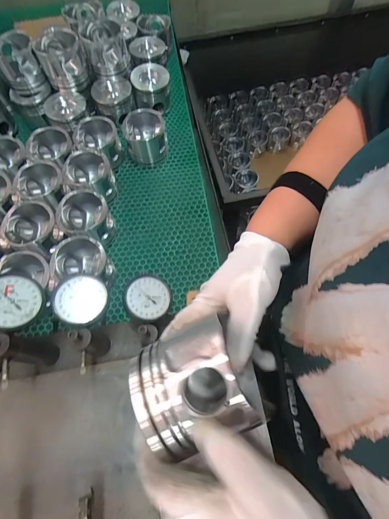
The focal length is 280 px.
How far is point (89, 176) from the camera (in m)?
0.501
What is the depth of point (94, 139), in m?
0.541
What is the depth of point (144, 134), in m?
0.547
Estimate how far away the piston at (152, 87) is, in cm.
65.8
